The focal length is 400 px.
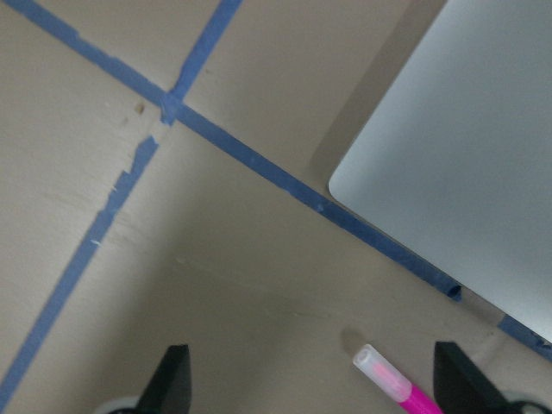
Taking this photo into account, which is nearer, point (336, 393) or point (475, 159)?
point (475, 159)

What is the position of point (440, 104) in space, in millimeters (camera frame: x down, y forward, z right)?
(-63, 242, 98)

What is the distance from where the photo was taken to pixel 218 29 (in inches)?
9.51

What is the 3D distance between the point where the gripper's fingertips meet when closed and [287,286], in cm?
10.0

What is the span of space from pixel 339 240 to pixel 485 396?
0.151 metres

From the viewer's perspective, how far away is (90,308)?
0.260 meters

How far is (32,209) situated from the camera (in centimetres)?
25.3

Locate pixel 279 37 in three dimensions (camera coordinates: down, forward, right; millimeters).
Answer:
(-104, 243, 1)

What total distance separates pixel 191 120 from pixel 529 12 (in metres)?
0.213

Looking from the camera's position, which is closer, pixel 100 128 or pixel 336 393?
pixel 100 128

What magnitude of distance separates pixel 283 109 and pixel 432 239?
0.405 ft

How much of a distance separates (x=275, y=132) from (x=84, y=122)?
0.118m

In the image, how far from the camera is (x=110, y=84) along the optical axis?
24.5 cm

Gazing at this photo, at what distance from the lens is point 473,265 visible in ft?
0.830

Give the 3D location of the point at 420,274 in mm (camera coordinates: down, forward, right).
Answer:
(43, 260, 92)

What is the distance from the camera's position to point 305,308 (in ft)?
0.859

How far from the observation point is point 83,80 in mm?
244

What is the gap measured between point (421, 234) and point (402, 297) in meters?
0.044

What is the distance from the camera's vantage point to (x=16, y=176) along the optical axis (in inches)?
9.86

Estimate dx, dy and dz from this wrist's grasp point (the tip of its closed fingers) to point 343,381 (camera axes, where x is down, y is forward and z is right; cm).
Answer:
(5.8, 10.8, 3.1)

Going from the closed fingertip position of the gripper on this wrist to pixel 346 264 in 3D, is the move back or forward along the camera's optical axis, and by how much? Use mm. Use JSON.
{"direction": "forward", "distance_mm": 98}

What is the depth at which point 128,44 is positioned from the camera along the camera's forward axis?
24.2 centimetres

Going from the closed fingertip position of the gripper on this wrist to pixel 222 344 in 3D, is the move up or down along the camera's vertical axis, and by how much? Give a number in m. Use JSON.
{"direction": "down", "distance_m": 0.032}

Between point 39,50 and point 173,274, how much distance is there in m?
0.160

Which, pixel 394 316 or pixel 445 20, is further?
pixel 394 316
